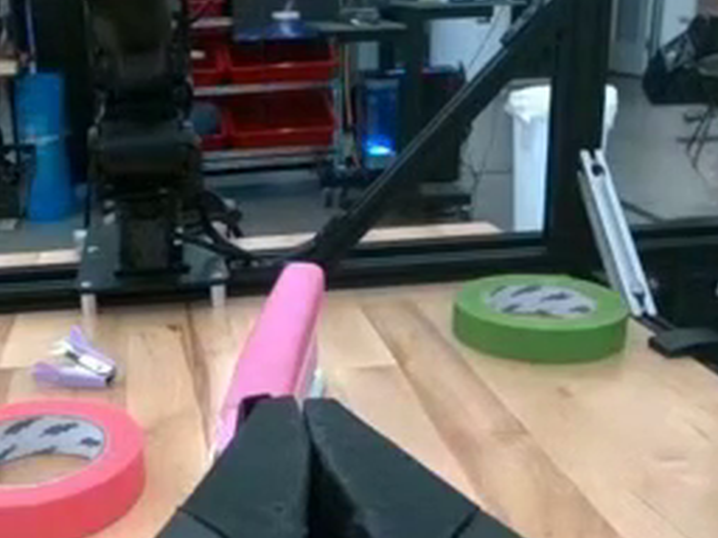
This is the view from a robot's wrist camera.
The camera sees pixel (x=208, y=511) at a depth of 0.074 m.
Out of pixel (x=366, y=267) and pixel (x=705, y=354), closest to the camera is pixel (x=705, y=354).
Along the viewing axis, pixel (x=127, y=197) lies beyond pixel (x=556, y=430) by 0.185 m.
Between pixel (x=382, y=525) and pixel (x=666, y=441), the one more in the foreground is pixel (x=382, y=525).
